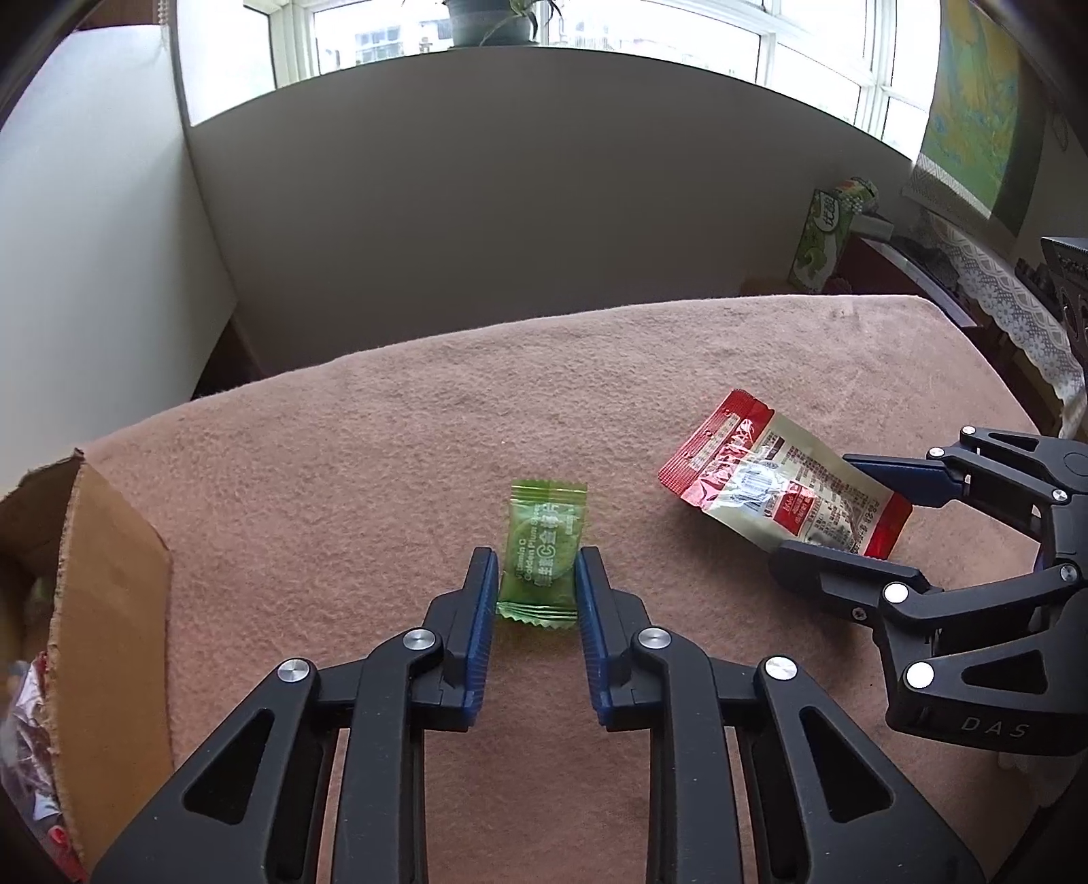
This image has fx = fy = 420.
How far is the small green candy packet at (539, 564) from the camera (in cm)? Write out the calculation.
Actual size ≈ 4.6 cm
Endpoints: (535, 624), (547, 480)
Apparent size = √((547 − 535)² + (624 − 480)²) = 144 px
Distance = focal length × actual size ÷ apparent size = 420 × 4.6 ÷ 144 = 13.4 cm
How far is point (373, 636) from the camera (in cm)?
11.8
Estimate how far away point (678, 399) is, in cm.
18.3
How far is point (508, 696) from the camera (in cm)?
10.8
